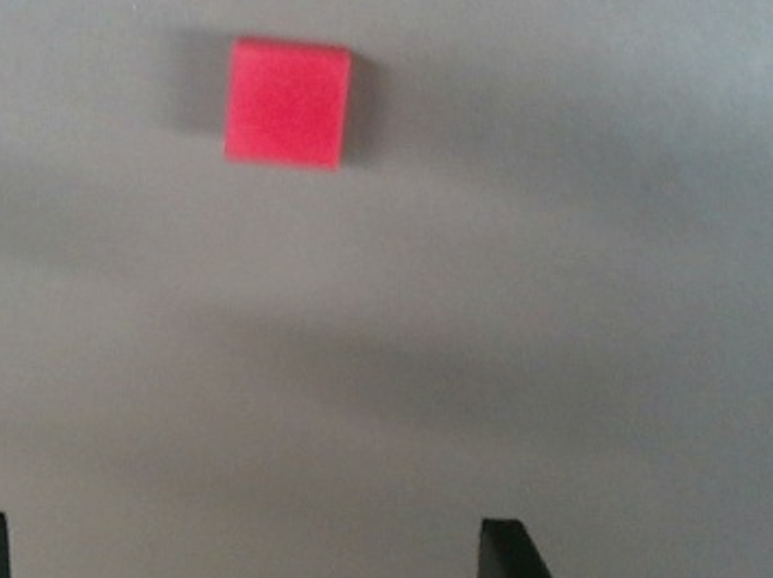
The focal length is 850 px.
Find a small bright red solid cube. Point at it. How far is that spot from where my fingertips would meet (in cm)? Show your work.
Where the fingertips would meet: at (243, 575), depth ≈ 16.4 cm
Small bright red solid cube: at (287, 94), depth ≈ 25.9 cm
Forward = object depth − fingertip depth = 25.9 − 16.4 = 9.5 cm
Right of the fingertips ≈ 0.7 cm
Down from the fingertips ≈ -11.1 cm
Straight-line distance = √(forward² + right² + down²) = √(9.5² + 0.7² + (-11.1)²) = 14.6 cm
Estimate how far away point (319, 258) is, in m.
0.296
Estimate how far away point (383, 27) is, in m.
0.272
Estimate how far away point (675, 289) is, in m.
0.294
